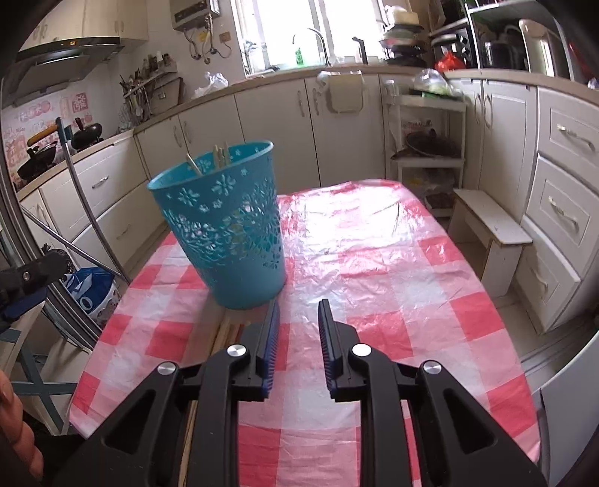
Out of the spot at (417, 301) and the spot at (286, 113), which one is the farther away?
The spot at (286, 113)
Give the depth of the spot at (227, 344) relative to the camera.
21.4 centimetres
quick check: the spot at (149, 201) or the spot at (482, 149) closer to cam?
The spot at (482, 149)
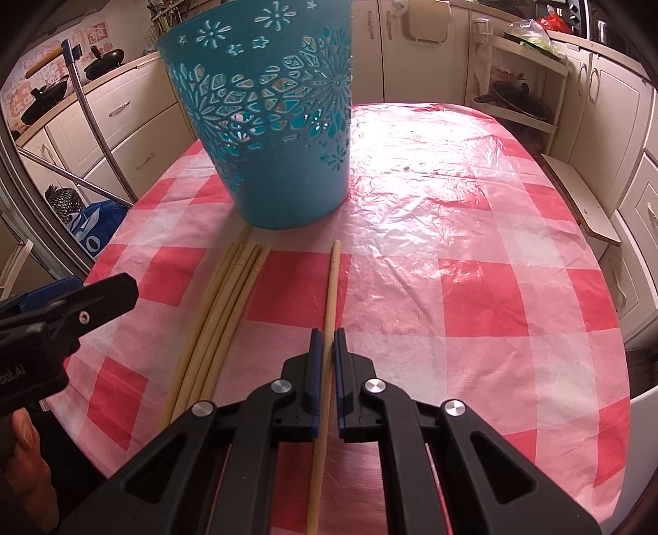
Out of the spot at (322, 309) and the spot at (447, 338), which one is the farther away?
The spot at (322, 309)
Give the depth of the spot at (312, 387) relative to the camera.
8.0 centimetres
quick check: the spot at (427, 254) or the spot at (471, 406) closer to cam?
The spot at (471, 406)
